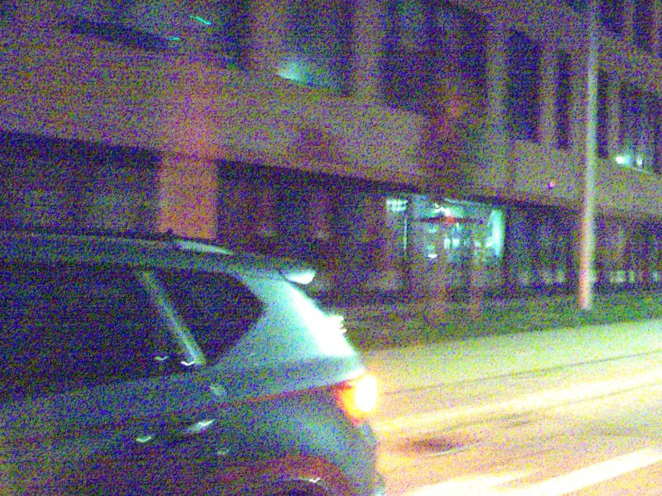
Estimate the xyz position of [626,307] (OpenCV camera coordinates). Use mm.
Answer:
(7335, 1402, 17093)

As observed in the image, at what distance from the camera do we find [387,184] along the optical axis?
60.9ft

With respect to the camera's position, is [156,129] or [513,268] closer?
[156,129]

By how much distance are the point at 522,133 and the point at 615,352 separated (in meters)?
10.6

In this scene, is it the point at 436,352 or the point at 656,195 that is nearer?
the point at 436,352

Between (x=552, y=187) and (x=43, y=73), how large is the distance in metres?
13.8

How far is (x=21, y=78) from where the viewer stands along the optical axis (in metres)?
11.5

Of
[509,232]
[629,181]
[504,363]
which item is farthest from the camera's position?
[629,181]

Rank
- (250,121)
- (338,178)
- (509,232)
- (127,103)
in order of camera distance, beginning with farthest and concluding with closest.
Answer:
1. (509,232)
2. (338,178)
3. (250,121)
4. (127,103)

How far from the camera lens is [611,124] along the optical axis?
22.7 meters

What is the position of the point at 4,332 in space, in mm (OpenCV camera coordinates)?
(-952, 240, 2208)

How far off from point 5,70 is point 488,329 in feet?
29.2

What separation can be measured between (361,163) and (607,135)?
1118cm

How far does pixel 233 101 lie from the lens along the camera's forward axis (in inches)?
535

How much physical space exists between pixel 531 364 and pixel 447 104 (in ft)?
21.3

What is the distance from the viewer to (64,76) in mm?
11829

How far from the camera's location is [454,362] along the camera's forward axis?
902 centimetres

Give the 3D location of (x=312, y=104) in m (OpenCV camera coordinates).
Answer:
(-0.33, -2.81, 14.70)

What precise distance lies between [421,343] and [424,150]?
14.6ft

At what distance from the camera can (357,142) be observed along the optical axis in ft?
50.5

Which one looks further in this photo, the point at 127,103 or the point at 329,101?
the point at 329,101

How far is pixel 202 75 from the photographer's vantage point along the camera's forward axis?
5650 mm

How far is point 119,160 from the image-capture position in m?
14.3
